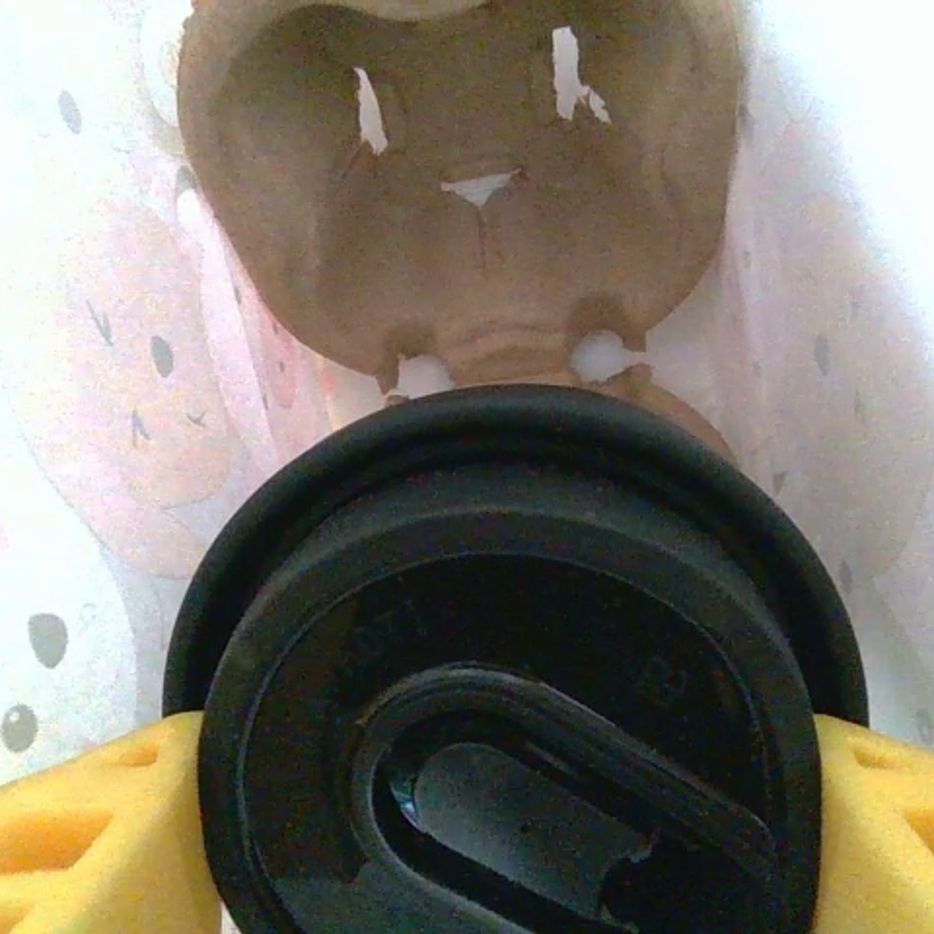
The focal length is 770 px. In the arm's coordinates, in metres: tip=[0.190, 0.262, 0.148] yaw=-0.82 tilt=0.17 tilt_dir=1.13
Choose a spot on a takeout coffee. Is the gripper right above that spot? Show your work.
Takeout coffee: pixel (502, 643)
Spot straight below the gripper: (507, 764)
Error right in the picture ≈ 0.000 m
Error up in the picture ≈ 0.021 m
Picture right, in the arm's axes = (cos(yaw), sin(yaw)) = (cos(-0.82), sin(-0.82)) = (0.682, -0.731)
Picture up, in the arm's axes = (-sin(yaw), cos(yaw)) = (0.731, 0.682)
Move = error right × picture right + error up × picture up = 0.000 × (0.682, -0.731) + 0.021 × (0.731, 0.682) = (0.015, 0.014) m
Goal = tip + move = (0.190, 0.262) + (0.015, 0.014) = (0.205, 0.276) m
Length of the move = √(0.015² + 0.014²) = 0.021 m
Lined up (within 0.02 m)? 0.021 ≥ 0.02, so no
